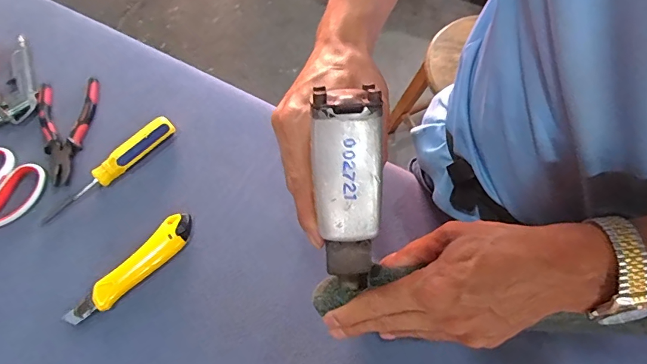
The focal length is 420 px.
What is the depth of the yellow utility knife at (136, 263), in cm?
48.8
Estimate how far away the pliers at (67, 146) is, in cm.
54.8
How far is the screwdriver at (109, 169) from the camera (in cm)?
52.4
